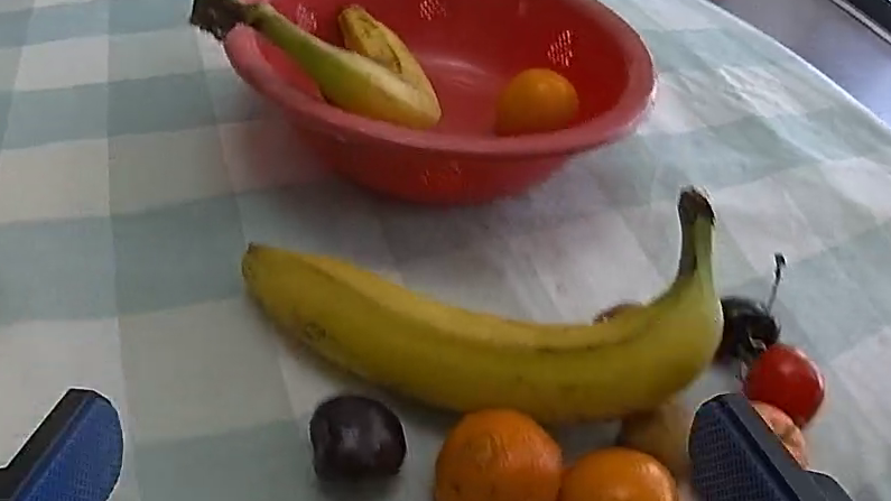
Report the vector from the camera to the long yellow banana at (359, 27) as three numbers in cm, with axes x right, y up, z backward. (-2.5, 9.5, -37.0)
